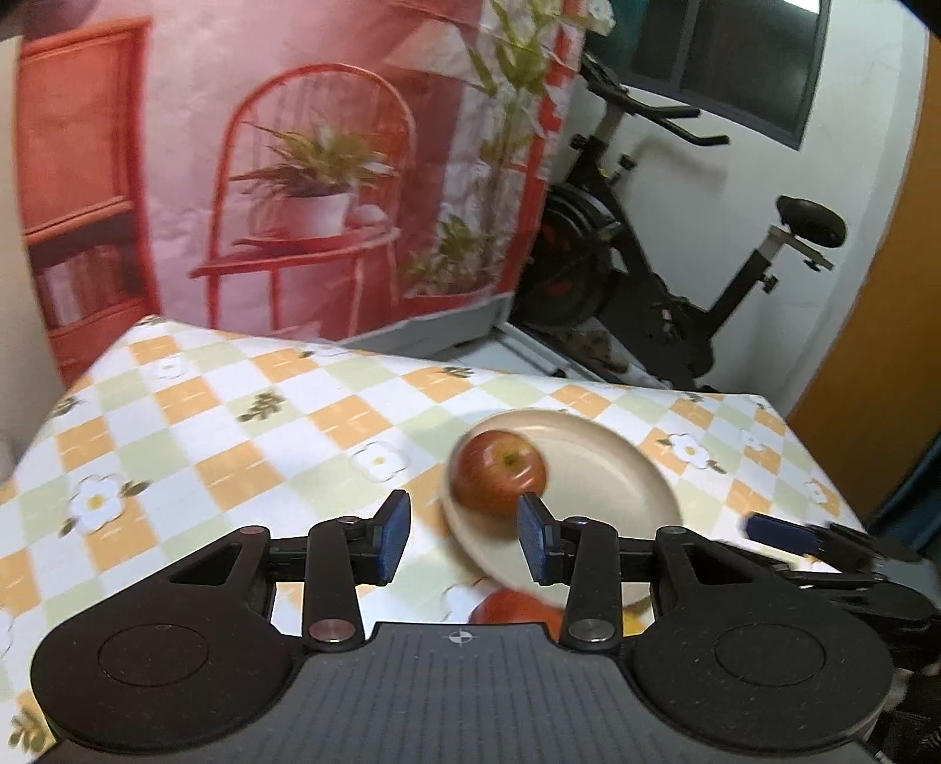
**Does reaching the exercise bike at (570, 282) with the camera take a longer move than reaching the brown fruit at (498, 465)?**
yes

**If the camera moved only as far as the brown fruit at (498, 465) is away, would it still fall short of the exercise bike at (570, 282)?**
yes

**With a gradient filter shading the upper part of the frame, which of the exercise bike at (570, 282) or the brown fruit at (498, 465) receives heavier shading?**
the exercise bike

